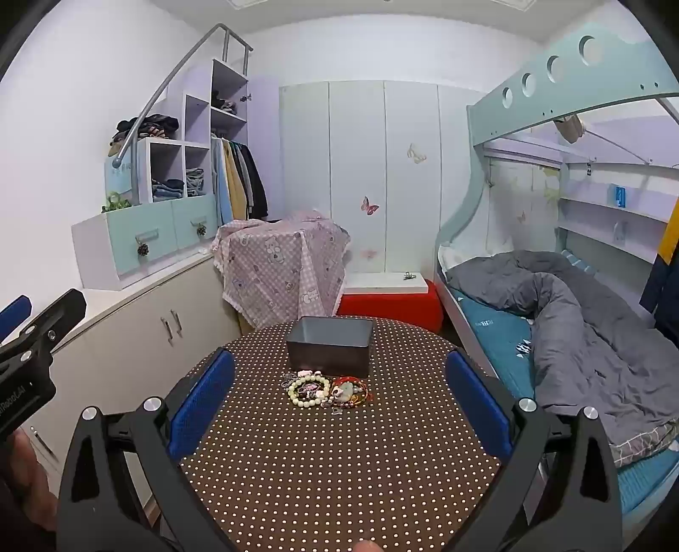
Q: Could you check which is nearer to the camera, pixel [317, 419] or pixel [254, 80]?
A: Pixel [317, 419]
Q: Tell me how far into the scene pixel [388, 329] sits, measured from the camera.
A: 574 millimetres
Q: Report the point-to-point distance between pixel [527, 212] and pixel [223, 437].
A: 2232 millimetres
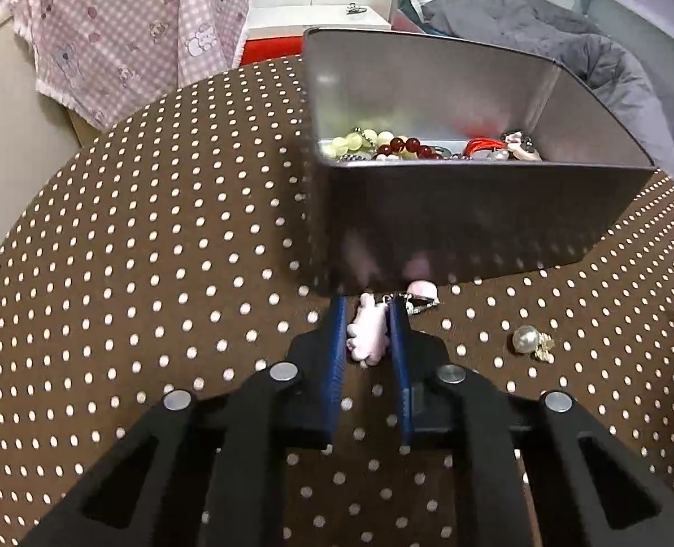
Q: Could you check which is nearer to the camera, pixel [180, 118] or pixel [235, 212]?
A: Pixel [235, 212]
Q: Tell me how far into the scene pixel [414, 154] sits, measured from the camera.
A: 164 millimetres
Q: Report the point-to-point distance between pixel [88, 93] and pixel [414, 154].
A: 925 millimetres
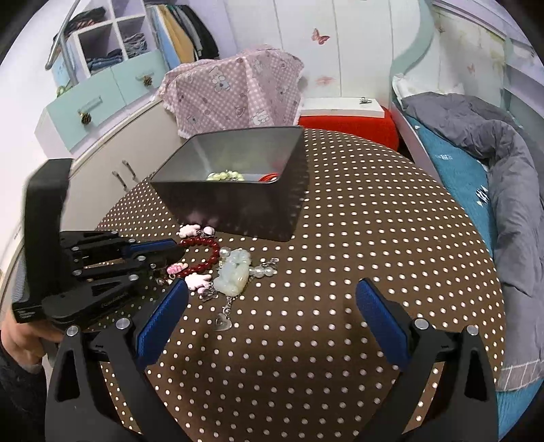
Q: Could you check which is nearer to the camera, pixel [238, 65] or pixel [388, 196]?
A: Pixel [388, 196]
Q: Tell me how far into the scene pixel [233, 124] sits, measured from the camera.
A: 922 millimetres
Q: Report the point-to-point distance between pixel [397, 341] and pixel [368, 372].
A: 73 millimetres
